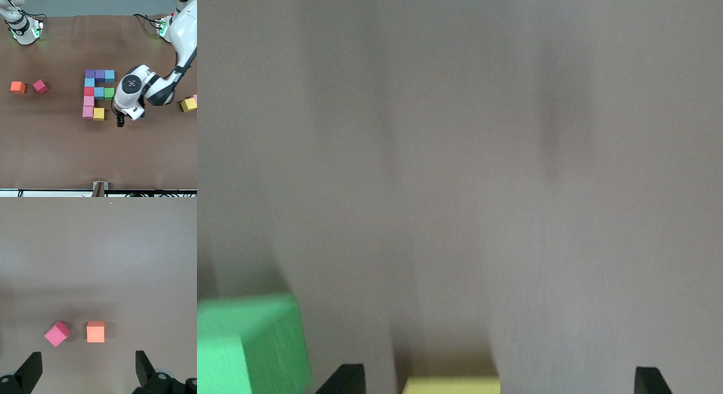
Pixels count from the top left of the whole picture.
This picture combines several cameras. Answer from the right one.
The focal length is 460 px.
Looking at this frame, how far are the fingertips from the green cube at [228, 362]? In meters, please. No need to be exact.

Around 0.15m.

